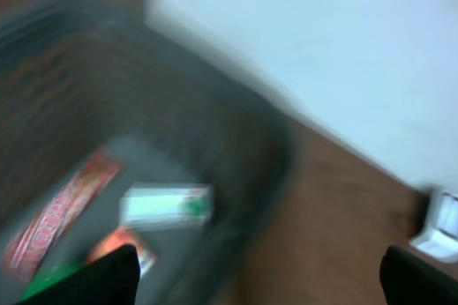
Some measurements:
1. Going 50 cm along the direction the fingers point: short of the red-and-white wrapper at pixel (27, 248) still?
No.
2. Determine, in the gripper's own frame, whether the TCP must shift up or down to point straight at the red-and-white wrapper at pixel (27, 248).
down
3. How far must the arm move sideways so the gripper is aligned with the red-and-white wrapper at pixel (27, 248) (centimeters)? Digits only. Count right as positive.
-30.8
